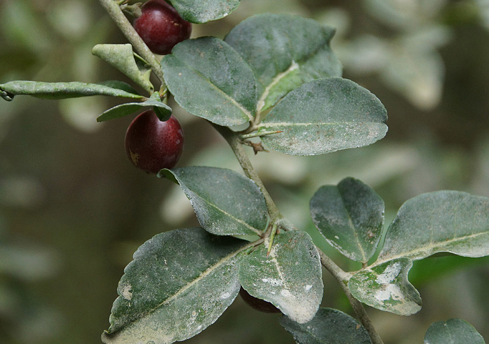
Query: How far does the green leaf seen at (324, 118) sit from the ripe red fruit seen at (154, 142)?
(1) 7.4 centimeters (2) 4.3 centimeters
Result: (2) 4.3 centimeters
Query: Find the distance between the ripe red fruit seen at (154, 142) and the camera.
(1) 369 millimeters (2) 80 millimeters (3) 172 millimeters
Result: (3) 172 millimeters
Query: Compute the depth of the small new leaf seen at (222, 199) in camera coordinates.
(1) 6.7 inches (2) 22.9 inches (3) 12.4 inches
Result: (1) 6.7 inches
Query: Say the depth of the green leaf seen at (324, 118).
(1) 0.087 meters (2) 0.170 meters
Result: (2) 0.170 meters
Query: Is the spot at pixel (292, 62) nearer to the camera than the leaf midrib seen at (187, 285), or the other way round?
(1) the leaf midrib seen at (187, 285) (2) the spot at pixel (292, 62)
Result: (1) the leaf midrib seen at (187, 285)
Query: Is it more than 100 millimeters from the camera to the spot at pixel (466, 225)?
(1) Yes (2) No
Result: (1) Yes
